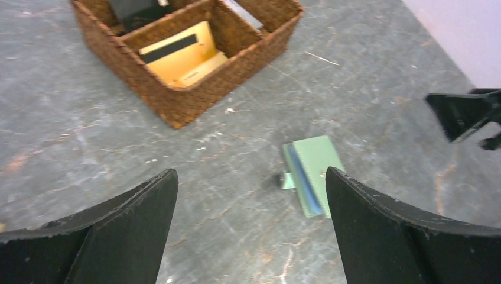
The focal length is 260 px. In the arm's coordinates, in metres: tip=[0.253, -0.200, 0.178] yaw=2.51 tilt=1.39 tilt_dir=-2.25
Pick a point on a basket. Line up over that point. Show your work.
Basket: pixel (251, 47)
Spot straight below the gripper: (214, 228)
Error right in the image ~ 0.021 m
Error up in the image ~ 0.205 m
Image right, in the arm's axes = (cos(yaw), sin(yaw)) = (cos(2.51), sin(2.51)) = (-0.807, 0.590)
Image up, in the arm's axes = (-sin(yaw), cos(yaw)) = (-0.590, -0.807)
Move = error right * image right + error up * image up = 0.021 * (-0.807, 0.590) + 0.205 * (-0.590, -0.807) = (-0.138, -0.153) m
New position = tip + move = (0.253, -0.200) + (-0.138, -0.153) = (0.115, -0.353) m
Length of the move = sqrt((-0.138)**2 + (-0.153)**2) = 0.206 m
Lined up to begin with (within 0.02 m)? 0.206 >= 0.02, so no
